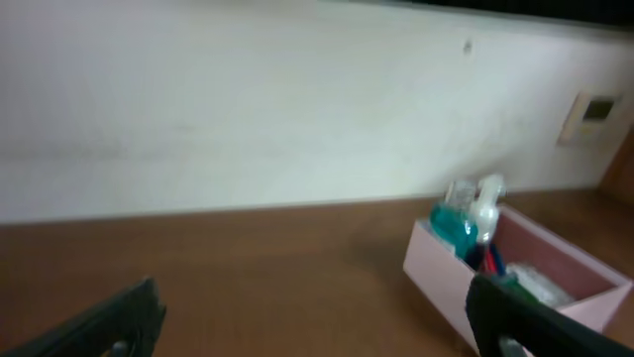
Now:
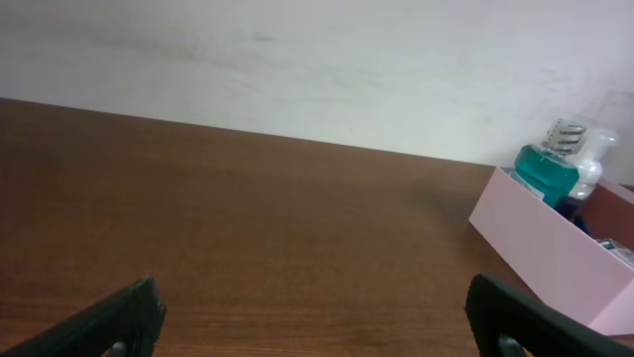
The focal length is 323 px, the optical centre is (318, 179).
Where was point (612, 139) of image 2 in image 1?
[500, 186]
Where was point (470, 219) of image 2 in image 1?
[403, 268]
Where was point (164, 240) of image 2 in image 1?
out of view
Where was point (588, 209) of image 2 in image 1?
[500, 235]
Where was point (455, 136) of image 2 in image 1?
[384, 179]
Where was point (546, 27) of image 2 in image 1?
[440, 78]
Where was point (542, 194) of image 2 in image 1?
[453, 247]
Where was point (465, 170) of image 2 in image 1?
[397, 208]
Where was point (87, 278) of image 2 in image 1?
out of view
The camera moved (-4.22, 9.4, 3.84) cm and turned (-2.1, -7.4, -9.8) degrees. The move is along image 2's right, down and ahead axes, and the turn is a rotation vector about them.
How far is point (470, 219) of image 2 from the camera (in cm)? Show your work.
Match in image 1: (403, 268)
Lens distortion: small
Corrected for the turn = (403, 268) rotated by (2.1, 7.4, 9.8) degrees = (432, 276)
Shift in y = 276 - 219 = 57 px
Pixels from centre = 276 - 179 = 97 px
Depth = (focal length · move down - pixels from centre · move ahead) / shift = (323 · 9.4 - 97 · 3.84) / 57 = (3036.2 - 372.48) / 57 = 2663.72 / 57 = 46.7 cm
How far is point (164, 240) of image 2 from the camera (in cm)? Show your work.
Match in image 1: out of view, so can't triangulate
Depth ≈ 33.7 cm
